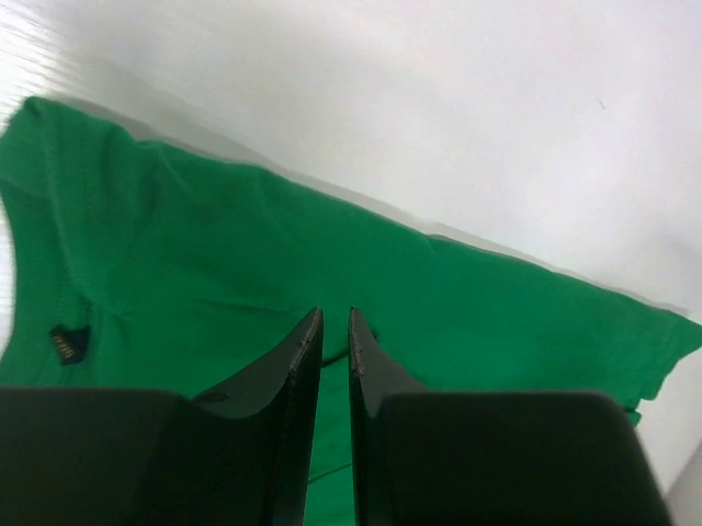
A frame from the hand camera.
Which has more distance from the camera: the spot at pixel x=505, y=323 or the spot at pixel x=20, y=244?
The spot at pixel x=505, y=323

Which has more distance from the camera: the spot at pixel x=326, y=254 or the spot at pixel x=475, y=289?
The spot at pixel x=475, y=289

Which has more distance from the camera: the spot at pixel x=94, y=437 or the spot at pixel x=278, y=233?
The spot at pixel x=278, y=233

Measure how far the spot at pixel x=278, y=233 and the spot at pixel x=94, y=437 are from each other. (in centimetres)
Roughly 16.2 cm

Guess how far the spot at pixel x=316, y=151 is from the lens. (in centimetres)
Roughly 20.1 cm

